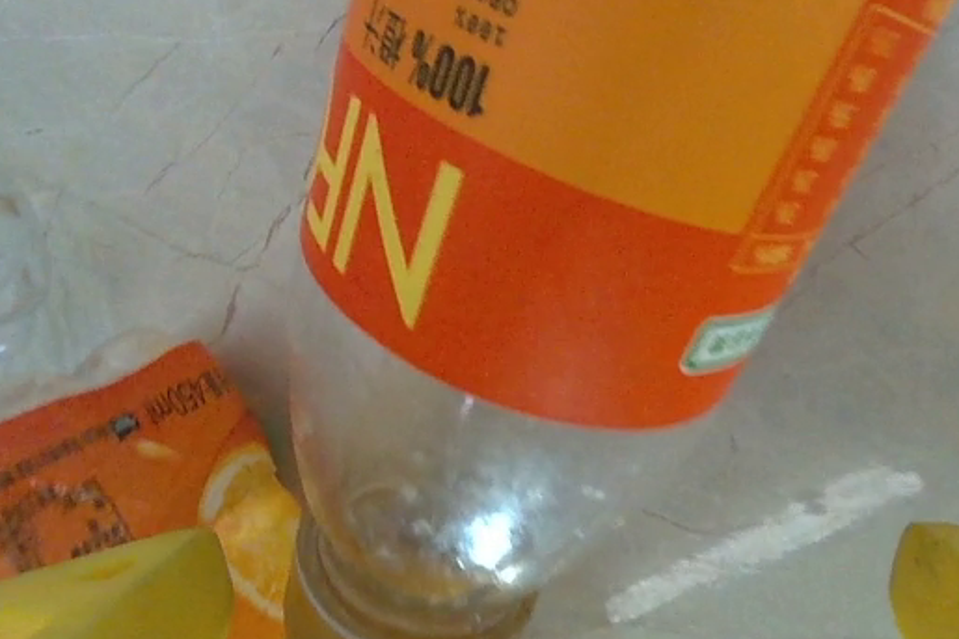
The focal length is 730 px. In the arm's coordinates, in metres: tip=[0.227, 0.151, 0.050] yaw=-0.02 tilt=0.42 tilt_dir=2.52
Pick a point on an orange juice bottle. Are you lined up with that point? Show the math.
Orange juice bottle: pixel (611, 120)
Spot straight below the gripper: (557, 565)
Offset right in the image ≈ 0.013 m
Offset up in the image ≈ 0.055 m
Image right, in the arm's axes = (cos(yaw), sin(yaw)) = (cos(-0.02), sin(-0.02)) = (1.000, -0.020)
Image up, in the arm's axes = (-sin(yaw), cos(yaw)) = (0.020, 1.000)
Move = offset right × image right + offset up × image up = 0.013 × (1.000, -0.020) + 0.055 × (0.020, 1.000) = (0.014, 0.055) m
Target = tip + move = (0.227, 0.151) + (0.014, 0.055) = (0.241, 0.206) m
Distance to move = √(0.014² + 0.055²) = 0.057 m
Lined up (within 0.02 m)? 0.057 ≥ 0.02, so no
